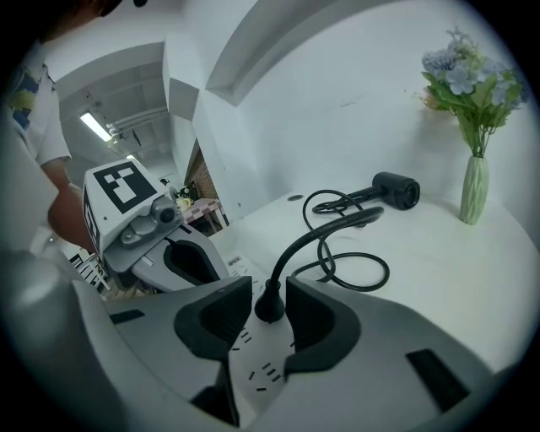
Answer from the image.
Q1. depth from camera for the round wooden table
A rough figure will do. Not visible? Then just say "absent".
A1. absent

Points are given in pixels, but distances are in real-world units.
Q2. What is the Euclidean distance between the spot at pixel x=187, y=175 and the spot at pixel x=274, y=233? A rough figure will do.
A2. 356 centimeters.

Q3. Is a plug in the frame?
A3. Yes.

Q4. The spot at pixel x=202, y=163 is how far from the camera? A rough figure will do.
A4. 172 centimeters.

